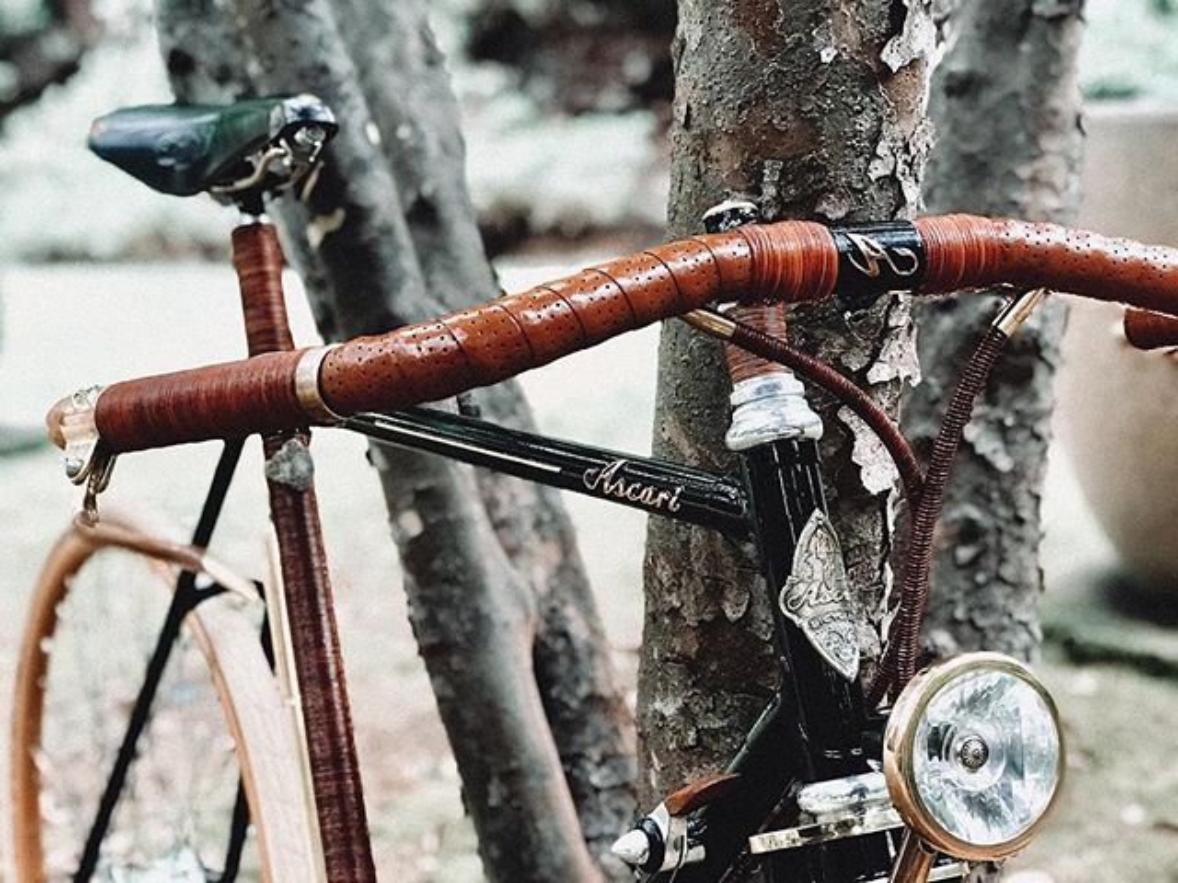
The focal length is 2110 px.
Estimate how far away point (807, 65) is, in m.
1.051
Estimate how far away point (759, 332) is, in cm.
92.0
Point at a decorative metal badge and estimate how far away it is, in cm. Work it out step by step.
Position in the image: (823, 596)
Endpoints: (810, 516), (847, 679)
Span in pixels = sqrt((847 - 810)**2 + (679 - 516)**2) = 167 px
Real span ~ 7.6 cm
Distance = focal length * real span / span in pixels = 2110 * 7.6 / 167 = 96.0 cm
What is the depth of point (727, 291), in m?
0.893
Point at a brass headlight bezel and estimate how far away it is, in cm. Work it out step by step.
Position in the image: (906, 755)
Endpoints: (954, 856), (956, 657)
Span in pixels = sqrt((956 - 954)**2 + (856 - 657)**2) = 199 px
Real span ~ 8.2 cm
Distance = focal length * real span / span in pixels = 2110 * 8.2 / 199 = 86.9 cm
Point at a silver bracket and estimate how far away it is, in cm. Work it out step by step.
Position in the image: (83, 438)
Endpoints: (78, 390), (96, 492)
Span in pixels = sqrt((96 - 78)**2 + (492 - 390)**2) = 104 px
Real span ~ 4.7 cm
Distance = focal length * real span / span in pixels = 2110 * 4.7 / 104 = 95.4 cm
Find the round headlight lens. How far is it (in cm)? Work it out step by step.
Position in the image: (974, 755)
Endpoints: (970, 858), (980, 653)
Span in pixels = sqrt((980 - 970)**2 + (858 - 653)**2) = 205 px
Real span ~ 8.6 cm
Distance = focal length * real span / span in pixels = 2110 * 8.6 / 205 = 88.5 cm
